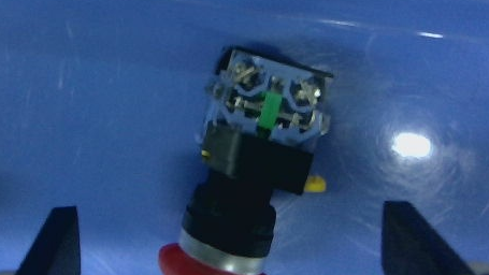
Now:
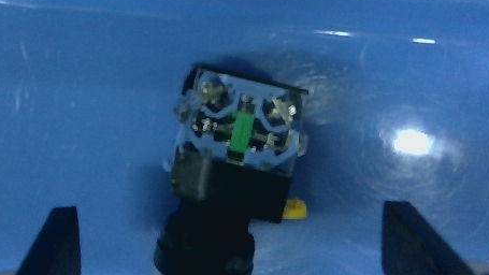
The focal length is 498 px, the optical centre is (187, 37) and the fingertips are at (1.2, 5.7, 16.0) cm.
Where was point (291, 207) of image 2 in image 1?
[312, 181]
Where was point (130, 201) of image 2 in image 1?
[161, 172]
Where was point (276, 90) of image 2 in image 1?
[303, 73]
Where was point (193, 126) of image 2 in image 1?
[227, 102]
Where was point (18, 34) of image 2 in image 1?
[64, 13]
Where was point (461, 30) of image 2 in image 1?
[475, 28]
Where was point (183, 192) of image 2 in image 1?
[214, 163]
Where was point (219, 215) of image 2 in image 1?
[246, 185]
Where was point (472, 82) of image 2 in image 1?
[482, 77]
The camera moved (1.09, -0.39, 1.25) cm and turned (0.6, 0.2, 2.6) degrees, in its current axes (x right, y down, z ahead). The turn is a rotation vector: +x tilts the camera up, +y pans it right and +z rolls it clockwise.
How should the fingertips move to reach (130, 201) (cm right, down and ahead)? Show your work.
Same point in image 1: (161, 172)
Lens distortion: small
Corrected for the turn = (161, 172) rotated by (-0.6, -0.2, -2.6) degrees = (165, 179)
Shift in x = 165 - 130 = 35 px
Pixels from centre = 165 - 187 = -22 px
Depth = (focal length * move right - pixels from centre * move ahead) / shift = (498 * 1.09 - (-22) * 1.25) / 35 = (542.82 - (-27.5)) / 35 = 570.32 / 35 = 16.3 cm
Right of the camera = (x - centre x) * depth / focal length = (130 - 187) * 16.3 / 498 = -1.9 cm
Down from the camera = (y - centre y) * depth / focal length = (201 - 37) * 16.3 / 498 = 5.4 cm
From the fingertips = (right, down, depth) - fingertips = (-1.9, 5.4, 16.3) - (1.2, 5.7, 16.0) = (-3.1, -0.3, 0.3) cm
Would the fingertips close on that exact spot? maybe
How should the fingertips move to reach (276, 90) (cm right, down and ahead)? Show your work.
Same point in image 1: (303, 73)
Lens distortion: small
Corrected for the turn = (303, 73) rotated by (-0.6, -0.2, -2.6) degrees = (303, 73)
Shift in x = 303 - 276 = 27 px
Pixels from centre = 303 - 187 = 116 px
Depth = (focal length * move right - pixels from centre * move ahead) / shift = (498 * 1.09 - 116 * 1.25) / 27 = (542.82 - 145) / 27 = 397.82 / 27 = 14.7 cm
Right of the camera = (x - centre x) * depth / focal length = (276 - 187) * 14.7 / 498 = 2.6 cm
Down from the camera = (y - centre y) * depth / focal length = (90 - 37) * 14.7 / 498 = 1.6 cm
From the fingertips = (right, down, depth) - fingertips = (2.6, 1.6, 14.7) - (1.2, 5.7, 16.0) = (1.4, -4.1, -1.3) cm
Would the fingertips close on that exact spot? no
